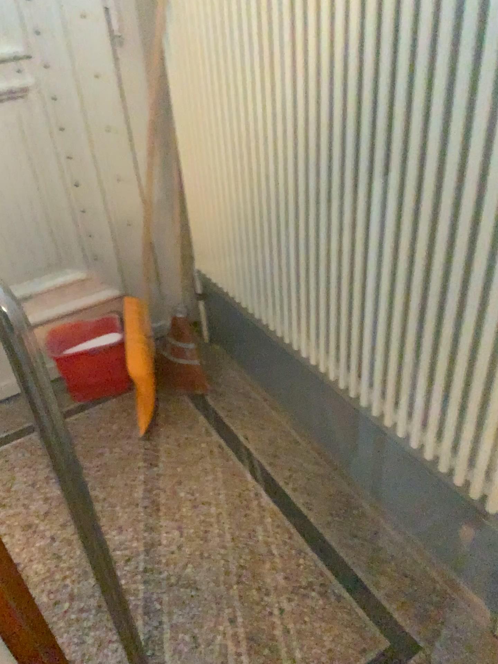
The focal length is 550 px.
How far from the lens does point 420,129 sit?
926 millimetres

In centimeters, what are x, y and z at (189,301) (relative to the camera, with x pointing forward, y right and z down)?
(252, -27, -11)

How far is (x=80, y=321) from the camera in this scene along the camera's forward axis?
2207 millimetres

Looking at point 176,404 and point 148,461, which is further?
point 176,404

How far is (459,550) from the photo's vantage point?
1.05m

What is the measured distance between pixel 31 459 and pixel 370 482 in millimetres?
1355

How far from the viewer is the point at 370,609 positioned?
1.47 m

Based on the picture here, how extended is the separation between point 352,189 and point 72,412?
1741 millimetres

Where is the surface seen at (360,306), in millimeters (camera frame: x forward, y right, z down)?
(1311, 267, -44)

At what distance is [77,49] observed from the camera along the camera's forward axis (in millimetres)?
1931

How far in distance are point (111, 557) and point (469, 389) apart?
1317mm

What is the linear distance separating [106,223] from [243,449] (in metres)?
1.08

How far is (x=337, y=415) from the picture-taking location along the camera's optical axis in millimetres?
1733

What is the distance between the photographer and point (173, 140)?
1975 mm

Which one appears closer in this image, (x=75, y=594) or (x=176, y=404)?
(x=75, y=594)

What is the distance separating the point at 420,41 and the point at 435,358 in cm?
55

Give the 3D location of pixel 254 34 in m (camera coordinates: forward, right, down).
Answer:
(1.31, 0.01, -0.69)

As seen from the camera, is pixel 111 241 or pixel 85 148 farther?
pixel 111 241

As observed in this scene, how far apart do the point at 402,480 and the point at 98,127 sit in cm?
171

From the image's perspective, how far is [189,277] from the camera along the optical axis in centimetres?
248

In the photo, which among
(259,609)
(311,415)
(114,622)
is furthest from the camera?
(311,415)

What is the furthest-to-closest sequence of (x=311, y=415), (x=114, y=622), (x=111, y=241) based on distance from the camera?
(x=111, y=241)
(x=311, y=415)
(x=114, y=622)

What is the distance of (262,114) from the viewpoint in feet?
4.34
